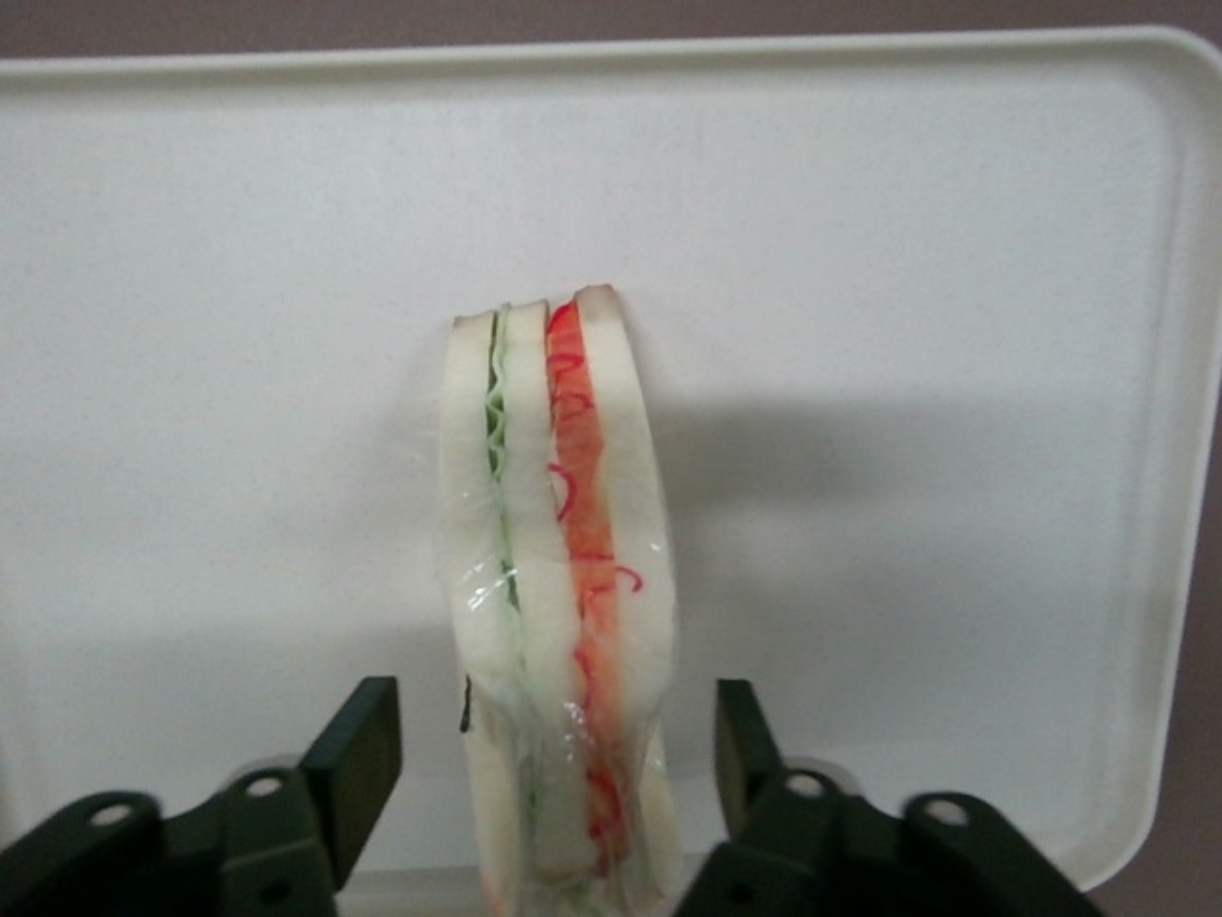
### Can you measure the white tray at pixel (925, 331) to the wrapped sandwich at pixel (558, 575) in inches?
5.1 inches

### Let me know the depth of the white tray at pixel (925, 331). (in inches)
8.3 inches

